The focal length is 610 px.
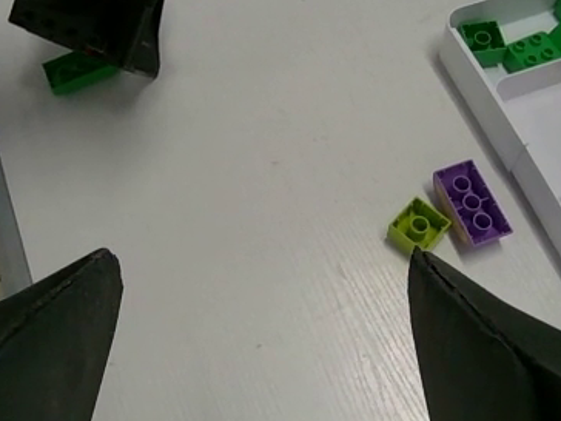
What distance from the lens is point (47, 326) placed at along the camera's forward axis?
10.6cm

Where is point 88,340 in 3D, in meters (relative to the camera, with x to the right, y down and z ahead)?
(-0.040, 0.027, 0.128)

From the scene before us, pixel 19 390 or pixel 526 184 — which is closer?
pixel 19 390

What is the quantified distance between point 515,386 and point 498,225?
37.0 centimetres

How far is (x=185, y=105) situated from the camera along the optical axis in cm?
50.9

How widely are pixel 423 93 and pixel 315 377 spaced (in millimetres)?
249

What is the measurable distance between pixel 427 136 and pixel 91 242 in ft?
0.905

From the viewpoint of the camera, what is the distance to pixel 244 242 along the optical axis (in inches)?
17.83

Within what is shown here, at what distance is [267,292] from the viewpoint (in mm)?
435

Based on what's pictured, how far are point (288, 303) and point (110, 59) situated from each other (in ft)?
0.724

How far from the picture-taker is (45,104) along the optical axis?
518 millimetres

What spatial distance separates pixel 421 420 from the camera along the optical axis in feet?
1.288

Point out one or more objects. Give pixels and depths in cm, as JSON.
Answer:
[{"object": "purple lego", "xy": [472, 205], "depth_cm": 44.1}]

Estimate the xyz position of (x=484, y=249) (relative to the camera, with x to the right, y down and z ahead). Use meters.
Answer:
(0.150, 0.028, 0.440)

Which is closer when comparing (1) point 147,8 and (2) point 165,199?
(1) point 147,8

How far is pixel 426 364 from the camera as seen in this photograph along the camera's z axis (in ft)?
0.428

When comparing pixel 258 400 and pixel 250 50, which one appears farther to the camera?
pixel 250 50

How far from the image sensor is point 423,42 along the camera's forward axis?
524 millimetres
